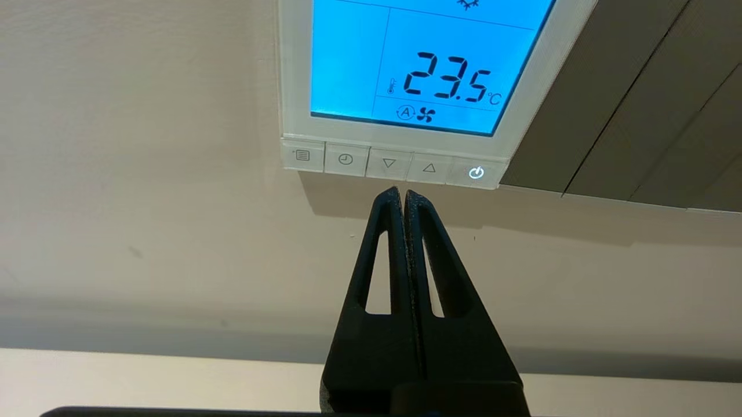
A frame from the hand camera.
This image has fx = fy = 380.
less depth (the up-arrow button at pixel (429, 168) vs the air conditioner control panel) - the air conditioner control panel
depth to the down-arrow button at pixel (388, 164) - 5.7 in
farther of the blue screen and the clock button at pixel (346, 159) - the clock button
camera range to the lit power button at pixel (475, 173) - 5.8 in
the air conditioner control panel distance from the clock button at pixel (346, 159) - 1.4 in
